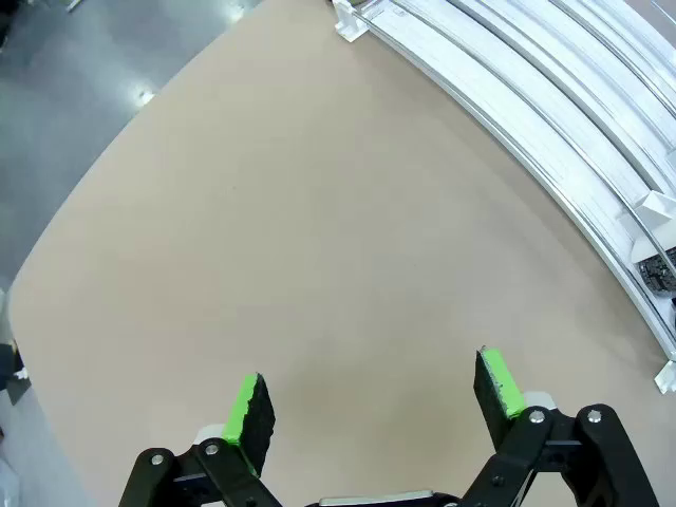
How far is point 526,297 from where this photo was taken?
0.23m

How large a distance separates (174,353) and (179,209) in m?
0.11

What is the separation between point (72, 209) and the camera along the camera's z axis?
0.32m

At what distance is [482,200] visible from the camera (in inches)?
9.37

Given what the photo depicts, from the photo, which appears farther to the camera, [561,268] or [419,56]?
[419,56]

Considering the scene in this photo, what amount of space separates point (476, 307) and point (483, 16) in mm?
226

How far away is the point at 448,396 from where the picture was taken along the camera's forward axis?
0.23 metres

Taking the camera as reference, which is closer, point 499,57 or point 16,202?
point 499,57

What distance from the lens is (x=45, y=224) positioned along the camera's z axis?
1.54m

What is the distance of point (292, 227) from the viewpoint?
0.26 m

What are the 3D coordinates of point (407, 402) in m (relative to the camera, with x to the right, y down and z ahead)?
(0.046, 0.095, 0.235)

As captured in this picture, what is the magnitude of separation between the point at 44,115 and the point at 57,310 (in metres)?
2.18

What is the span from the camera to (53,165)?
1.58 m

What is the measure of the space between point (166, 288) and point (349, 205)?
15.7 cm

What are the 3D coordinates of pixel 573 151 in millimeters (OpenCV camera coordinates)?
(162, -73, 222)

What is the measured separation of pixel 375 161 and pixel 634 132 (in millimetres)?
201

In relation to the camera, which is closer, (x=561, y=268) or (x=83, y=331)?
(x=561, y=268)

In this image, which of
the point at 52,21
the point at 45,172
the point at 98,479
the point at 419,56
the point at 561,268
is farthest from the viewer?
the point at 52,21

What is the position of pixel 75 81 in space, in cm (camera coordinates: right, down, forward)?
(-147.7, -99.3, 163.2)

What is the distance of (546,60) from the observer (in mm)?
232

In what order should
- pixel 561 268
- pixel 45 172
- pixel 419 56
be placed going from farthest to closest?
pixel 45 172 → pixel 419 56 → pixel 561 268

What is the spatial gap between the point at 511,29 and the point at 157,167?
0.31 metres

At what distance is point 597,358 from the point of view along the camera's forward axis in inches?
8.25
